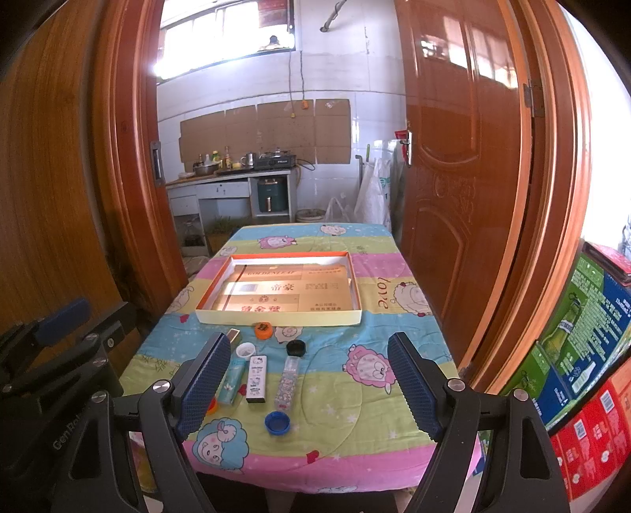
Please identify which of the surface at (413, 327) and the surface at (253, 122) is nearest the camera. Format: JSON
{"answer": "surface at (413, 327)"}

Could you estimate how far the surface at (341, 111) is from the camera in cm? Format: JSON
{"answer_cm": 195.7}

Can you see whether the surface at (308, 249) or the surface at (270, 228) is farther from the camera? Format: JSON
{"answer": "surface at (270, 228)"}

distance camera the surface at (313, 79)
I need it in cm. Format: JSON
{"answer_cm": 181.1}

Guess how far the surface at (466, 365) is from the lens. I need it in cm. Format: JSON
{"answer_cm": 67.6}

